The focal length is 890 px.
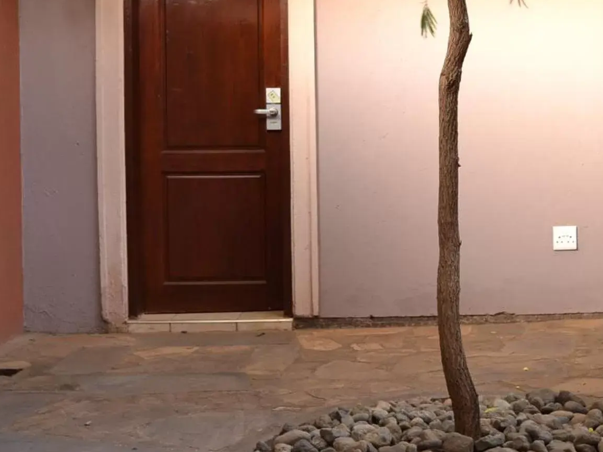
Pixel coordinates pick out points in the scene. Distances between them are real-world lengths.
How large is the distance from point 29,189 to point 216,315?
123 cm

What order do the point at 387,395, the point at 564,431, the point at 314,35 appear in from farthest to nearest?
the point at 314,35, the point at 387,395, the point at 564,431

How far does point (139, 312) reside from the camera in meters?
5.16

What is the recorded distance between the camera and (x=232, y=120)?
5052mm

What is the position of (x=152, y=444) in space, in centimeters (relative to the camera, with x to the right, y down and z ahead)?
(-50, 74, 315)

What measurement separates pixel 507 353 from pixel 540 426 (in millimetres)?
1300

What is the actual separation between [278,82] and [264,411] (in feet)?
6.97

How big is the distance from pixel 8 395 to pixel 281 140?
1.95 meters

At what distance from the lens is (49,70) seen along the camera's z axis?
503 centimetres

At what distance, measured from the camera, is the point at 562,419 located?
3004mm

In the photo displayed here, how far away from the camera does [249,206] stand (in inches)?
200

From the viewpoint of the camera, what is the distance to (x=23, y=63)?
5041 millimetres

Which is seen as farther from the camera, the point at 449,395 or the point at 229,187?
the point at 229,187

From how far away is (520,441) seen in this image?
277 centimetres

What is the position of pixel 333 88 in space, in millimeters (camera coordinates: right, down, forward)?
(174, -756, 4879)

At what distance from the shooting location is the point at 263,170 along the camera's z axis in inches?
199

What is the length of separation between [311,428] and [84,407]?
103cm

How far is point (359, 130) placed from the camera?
4883 millimetres

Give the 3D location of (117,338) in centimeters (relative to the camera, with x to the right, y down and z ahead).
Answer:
(-97, 59, 494)

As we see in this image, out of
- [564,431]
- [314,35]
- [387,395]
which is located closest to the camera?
[564,431]

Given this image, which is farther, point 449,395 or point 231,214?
point 231,214

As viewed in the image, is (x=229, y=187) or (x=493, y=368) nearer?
(x=493, y=368)

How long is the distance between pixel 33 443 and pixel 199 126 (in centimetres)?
229
